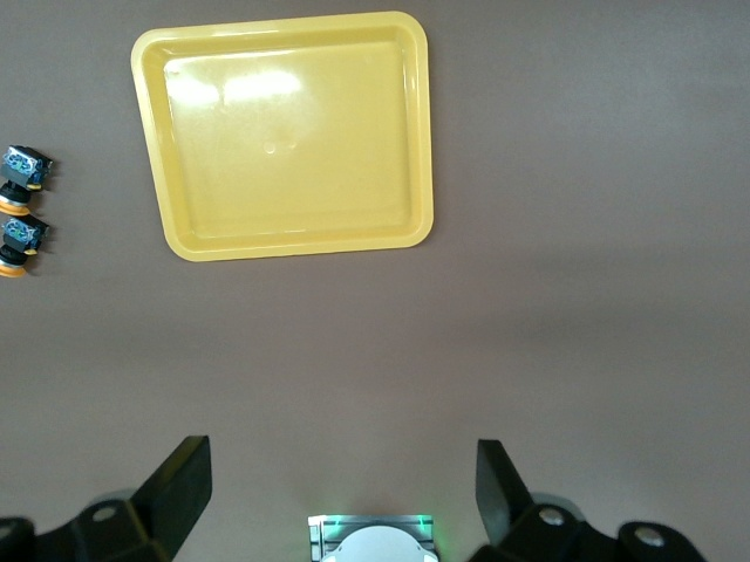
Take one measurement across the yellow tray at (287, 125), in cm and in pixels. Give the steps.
Real span ~ 33.0 cm
Edges: (148, 147), (429, 126)
Span in the image = sqrt((429 - 148)**2 + (147 - 126)**2) = 282 px
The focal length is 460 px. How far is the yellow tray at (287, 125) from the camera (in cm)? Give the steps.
Depth = focal length * real span / span in the image = 460 * 33.0 / 282 = 53.8 cm
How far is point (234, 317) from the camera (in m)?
0.613
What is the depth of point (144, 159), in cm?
56.1
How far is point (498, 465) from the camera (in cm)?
12.9
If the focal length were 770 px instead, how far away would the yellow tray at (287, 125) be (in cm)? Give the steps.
Depth = focal length * real span / span in the image = 770 * 33.0 / 282 = 90.1 cm
